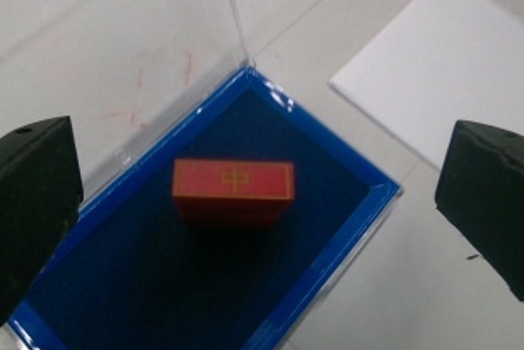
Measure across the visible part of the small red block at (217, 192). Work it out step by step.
Real span ≈ 3.2 cm
Opposite edges: (172, 191), (293, 195)
Span in pixels = √((293 - 172)² + (195 - 191)²) = 121 px
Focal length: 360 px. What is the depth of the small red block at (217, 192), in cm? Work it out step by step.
Depth = focal length · real span / span in pixels = 360 · 3.2 / 121 = 9.5 cm
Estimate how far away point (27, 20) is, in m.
0.183
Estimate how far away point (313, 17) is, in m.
0.192
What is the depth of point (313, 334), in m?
0.136
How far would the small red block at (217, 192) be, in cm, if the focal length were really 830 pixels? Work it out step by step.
Depth = focal length · real span / span in pixels = 830 · 3.2 / 121 = 22.0 cm
